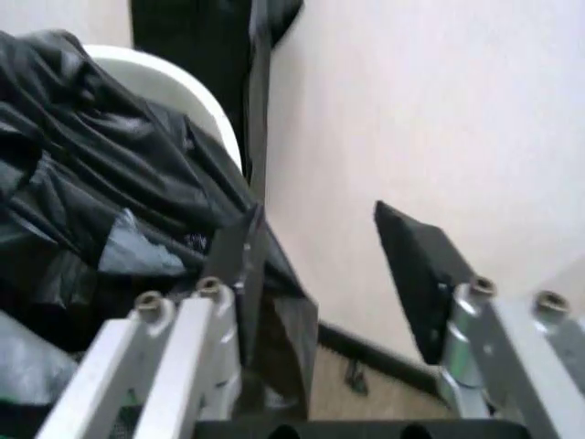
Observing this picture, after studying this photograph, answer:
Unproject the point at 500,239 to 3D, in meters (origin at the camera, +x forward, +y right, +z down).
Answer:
(0.451, 0.327, 0.021)

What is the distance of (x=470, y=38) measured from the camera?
372mm

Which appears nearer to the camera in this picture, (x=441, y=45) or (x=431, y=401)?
(x=441, y=45)

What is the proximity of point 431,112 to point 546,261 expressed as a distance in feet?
0.826

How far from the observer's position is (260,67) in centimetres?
36.0

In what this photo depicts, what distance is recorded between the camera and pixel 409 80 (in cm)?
40.7

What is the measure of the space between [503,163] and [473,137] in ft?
0.169

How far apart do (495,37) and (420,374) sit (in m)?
0.454

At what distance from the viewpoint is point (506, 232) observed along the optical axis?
445 mm

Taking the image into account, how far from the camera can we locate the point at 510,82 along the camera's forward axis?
37.7cm

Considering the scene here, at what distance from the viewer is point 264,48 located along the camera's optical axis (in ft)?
1.176

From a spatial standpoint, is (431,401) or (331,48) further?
(431,401)

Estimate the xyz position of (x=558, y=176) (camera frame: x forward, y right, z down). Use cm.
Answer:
(40.1, 37.0, -4.5)

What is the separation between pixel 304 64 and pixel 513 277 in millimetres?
413

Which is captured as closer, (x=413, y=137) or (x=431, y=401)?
(x=413, y=137)

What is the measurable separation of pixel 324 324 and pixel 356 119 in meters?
0.316

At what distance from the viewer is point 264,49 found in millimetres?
359

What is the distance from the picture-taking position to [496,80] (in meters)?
0.380

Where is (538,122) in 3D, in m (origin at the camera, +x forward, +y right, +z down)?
(0.384, 0.329, -0.097)

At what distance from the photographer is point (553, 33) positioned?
34.9cm

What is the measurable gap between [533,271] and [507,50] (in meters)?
0.259
